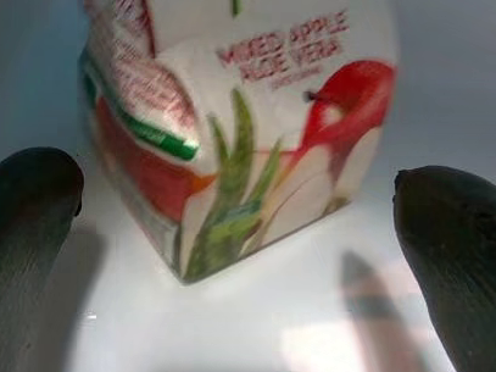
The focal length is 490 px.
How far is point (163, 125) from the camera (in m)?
0.101
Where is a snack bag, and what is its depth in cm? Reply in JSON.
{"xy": [238, 62], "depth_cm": 10.5}
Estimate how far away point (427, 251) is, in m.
0.089
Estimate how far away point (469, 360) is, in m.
0.077
